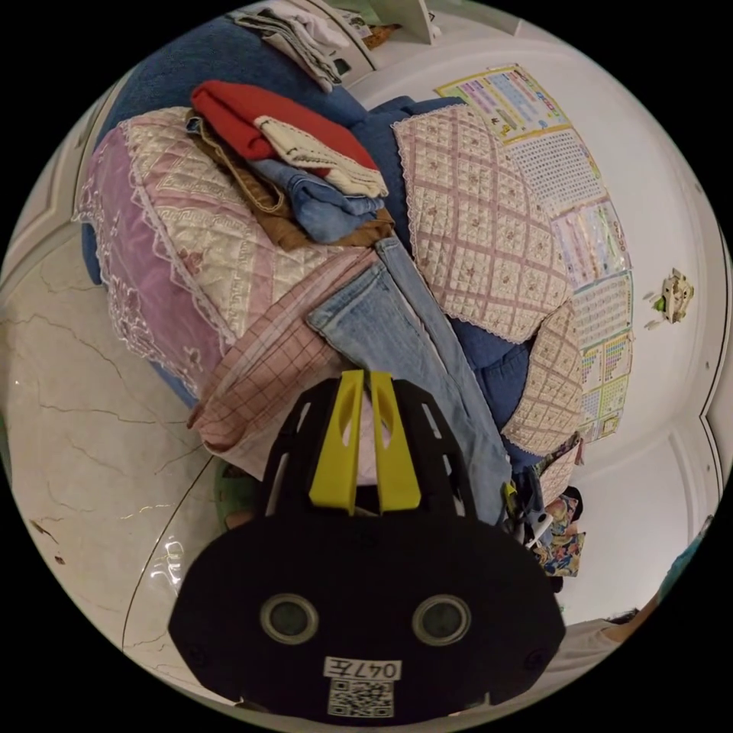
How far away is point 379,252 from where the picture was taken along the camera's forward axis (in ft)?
1.707

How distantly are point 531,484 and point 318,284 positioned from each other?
5.794ft

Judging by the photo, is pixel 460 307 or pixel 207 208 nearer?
pixel 207 208

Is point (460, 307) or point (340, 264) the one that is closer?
point (340, 264)

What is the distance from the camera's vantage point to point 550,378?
1.111 m

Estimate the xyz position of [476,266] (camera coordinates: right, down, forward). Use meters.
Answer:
(0.472, -0.457, 0.806)

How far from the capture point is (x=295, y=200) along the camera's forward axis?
0.216 metres

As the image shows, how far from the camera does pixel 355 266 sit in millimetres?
418

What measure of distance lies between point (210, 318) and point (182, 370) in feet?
0.385

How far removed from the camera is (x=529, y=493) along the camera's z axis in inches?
43.28

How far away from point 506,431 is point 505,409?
0.210 meters

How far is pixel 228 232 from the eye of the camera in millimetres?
219

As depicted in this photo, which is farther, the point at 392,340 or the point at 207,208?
the point at 392,340

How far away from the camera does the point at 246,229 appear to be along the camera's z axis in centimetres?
23.8

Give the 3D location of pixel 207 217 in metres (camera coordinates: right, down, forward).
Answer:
(-0.218, -0.208, 0.196)

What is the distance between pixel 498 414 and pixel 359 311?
4.361 feet

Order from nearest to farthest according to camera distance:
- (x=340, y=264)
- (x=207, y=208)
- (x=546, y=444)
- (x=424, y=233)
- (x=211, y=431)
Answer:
1. (x=207, y=208)
2. (x=211, y=431)
3. (x=340, y=264)
4. (x=424, y=233)
5. (x=546, y=444)

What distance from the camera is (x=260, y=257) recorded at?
0.252 meters

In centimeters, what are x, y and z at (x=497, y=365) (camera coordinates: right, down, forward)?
(76.7, -4.0, 115.1)

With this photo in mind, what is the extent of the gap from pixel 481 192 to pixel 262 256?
3.214 feet

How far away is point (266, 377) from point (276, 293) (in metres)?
0.113

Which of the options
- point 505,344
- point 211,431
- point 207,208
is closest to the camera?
point 207,208

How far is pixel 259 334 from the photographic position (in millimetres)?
241
